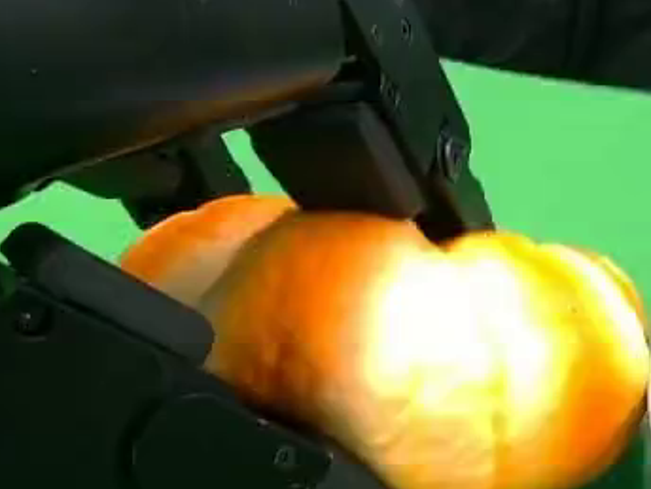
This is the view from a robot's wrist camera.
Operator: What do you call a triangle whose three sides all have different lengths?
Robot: A scalene triangle
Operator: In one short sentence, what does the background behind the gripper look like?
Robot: The background is a bright green surface.
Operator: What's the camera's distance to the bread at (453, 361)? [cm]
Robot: 10.8 centimetres
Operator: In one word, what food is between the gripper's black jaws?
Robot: Bread
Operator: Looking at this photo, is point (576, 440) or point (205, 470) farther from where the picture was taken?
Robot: point (576, 440)
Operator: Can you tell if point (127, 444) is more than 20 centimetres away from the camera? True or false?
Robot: false
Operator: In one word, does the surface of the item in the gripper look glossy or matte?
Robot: Glossy
